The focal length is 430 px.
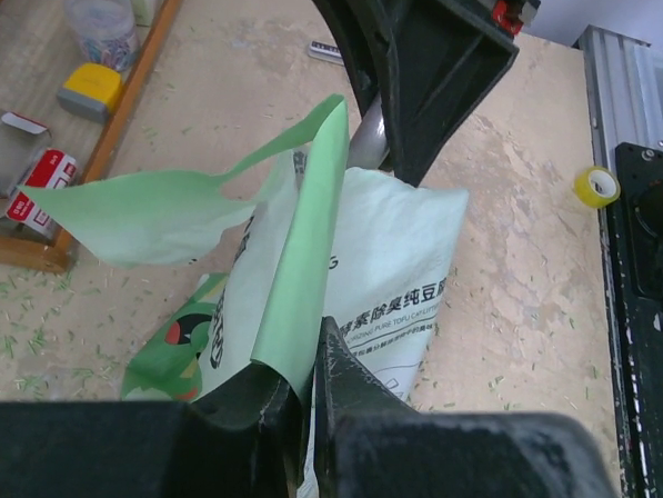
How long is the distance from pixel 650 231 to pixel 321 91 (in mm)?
405

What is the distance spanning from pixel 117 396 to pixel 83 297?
0.089 metres

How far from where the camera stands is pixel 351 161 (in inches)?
8.65

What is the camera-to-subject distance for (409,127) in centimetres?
20.3

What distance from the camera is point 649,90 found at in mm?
583

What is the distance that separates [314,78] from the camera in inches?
19.47

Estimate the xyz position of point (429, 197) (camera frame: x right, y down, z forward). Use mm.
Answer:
(56, -30, 249)

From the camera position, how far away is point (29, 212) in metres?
0.340

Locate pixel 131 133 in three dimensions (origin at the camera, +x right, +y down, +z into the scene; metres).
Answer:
(-0.198, -0.114, 0.428)

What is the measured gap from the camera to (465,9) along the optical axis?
16.8 cm

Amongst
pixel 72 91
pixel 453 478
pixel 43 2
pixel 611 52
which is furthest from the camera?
pixel 611 52

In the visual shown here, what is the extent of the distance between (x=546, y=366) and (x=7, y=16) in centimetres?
65.3

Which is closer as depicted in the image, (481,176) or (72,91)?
(72,91)

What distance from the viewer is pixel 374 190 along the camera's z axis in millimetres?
229

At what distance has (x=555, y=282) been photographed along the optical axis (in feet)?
1.488

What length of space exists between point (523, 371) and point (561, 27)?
50.7 cm

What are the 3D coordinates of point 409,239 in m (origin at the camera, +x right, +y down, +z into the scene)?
(0.044, -0.005, 0.245)

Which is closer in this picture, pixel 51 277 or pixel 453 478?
pixel 453 478

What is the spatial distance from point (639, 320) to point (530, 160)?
0.211m

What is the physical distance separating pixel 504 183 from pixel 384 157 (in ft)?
1.028

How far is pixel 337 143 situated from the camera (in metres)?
0.159

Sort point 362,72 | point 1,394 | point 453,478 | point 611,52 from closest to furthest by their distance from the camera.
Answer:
point 453,478, point 362,72, point 1,394, point 611,52

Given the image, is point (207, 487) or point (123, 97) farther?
point (123, 97)
